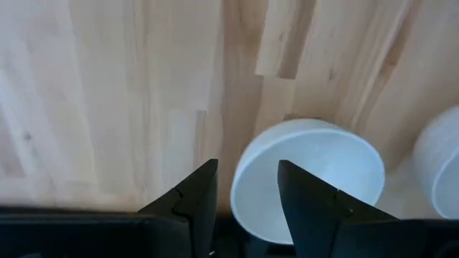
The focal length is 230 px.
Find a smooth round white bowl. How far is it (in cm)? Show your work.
Pixel: (435, 153)
Edge pixels: (436, 117), (436, 210)
Span in the image = 210 - 117 = 93 px
True span: about 10.1 cm
Distance = focal length * true span / span in the image = 230 * 10.1 / 93 = 25.0 cm
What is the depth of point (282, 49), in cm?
23.5
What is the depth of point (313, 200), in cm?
7.2
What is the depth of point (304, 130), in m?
0.196
